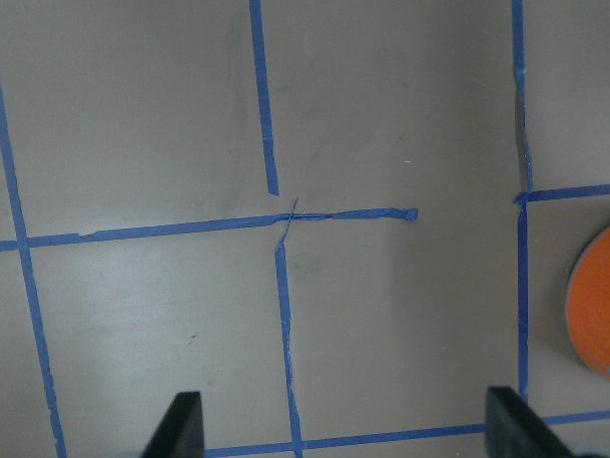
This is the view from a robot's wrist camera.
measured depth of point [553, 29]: 43.1 cm
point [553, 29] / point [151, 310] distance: 46.6 cm
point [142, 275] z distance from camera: 45.4 cm
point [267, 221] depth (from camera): 45.0 cm
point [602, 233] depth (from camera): 44.2 cm
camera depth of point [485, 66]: 43.4 cm
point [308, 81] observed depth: 43.3 cm
